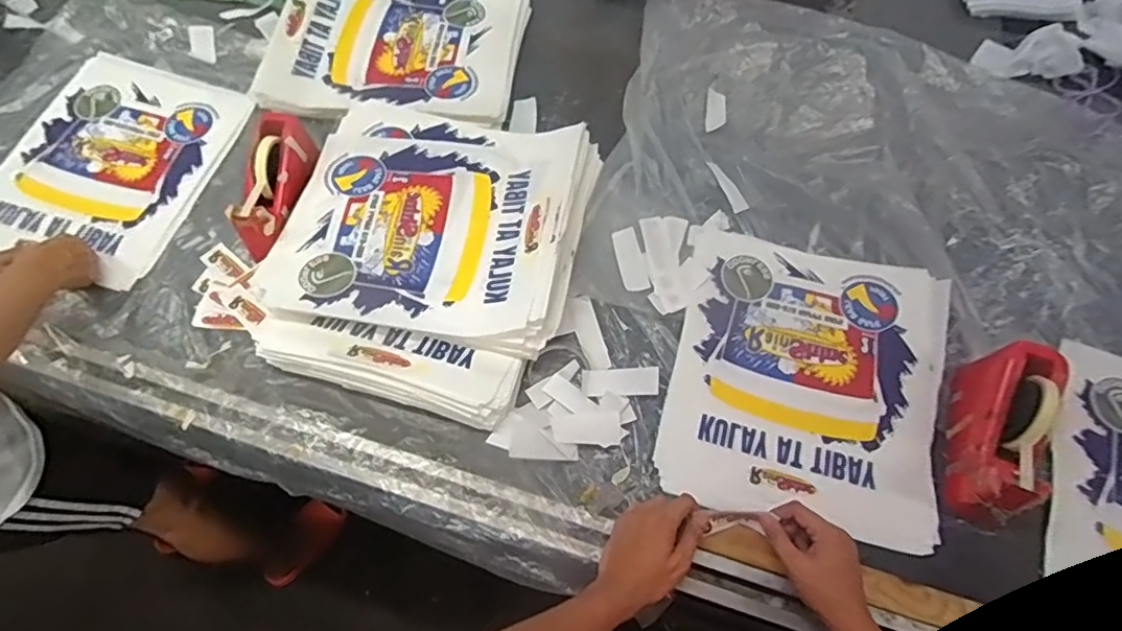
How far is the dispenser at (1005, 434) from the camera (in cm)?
70.5
